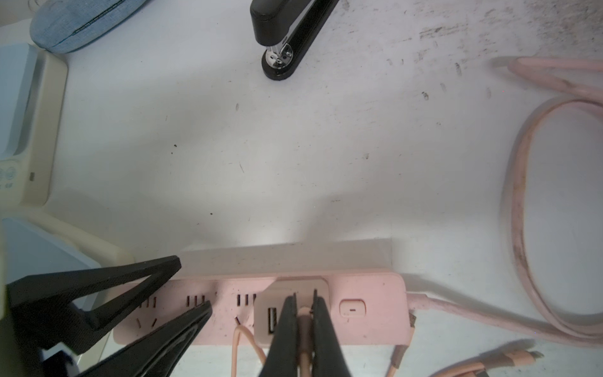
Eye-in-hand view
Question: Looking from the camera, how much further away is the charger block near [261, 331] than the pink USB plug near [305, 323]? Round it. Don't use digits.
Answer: three centimetres

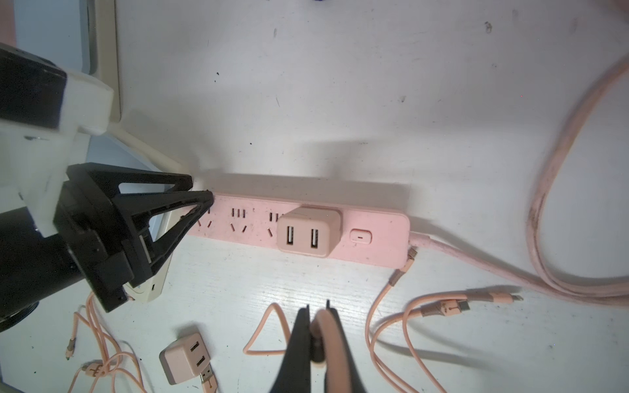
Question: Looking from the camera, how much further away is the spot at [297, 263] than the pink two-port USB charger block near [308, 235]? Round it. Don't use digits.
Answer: nine centimetres

